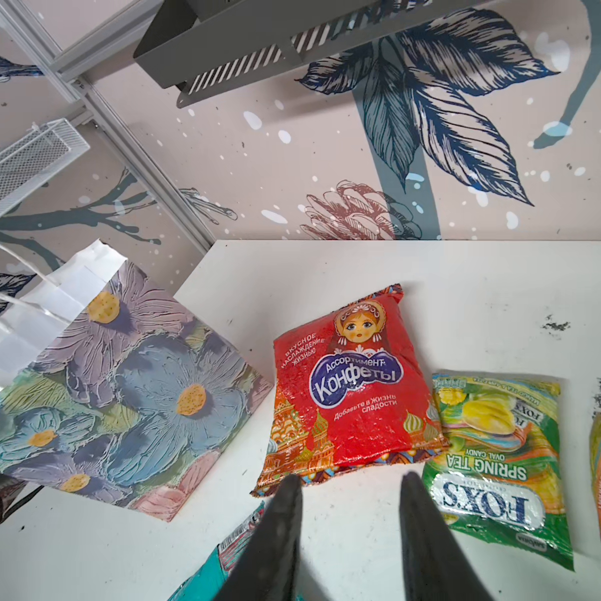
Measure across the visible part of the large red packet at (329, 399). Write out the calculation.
True span: about 19.1 cm
Endpoints: (307, 323), (350, 469)
Span in pixels = sqrt((350 - 307)^2 + (469 - 323)^2) = 152 px
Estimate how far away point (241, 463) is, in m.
0.46
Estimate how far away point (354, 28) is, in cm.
27.8
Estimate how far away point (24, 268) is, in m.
0.63
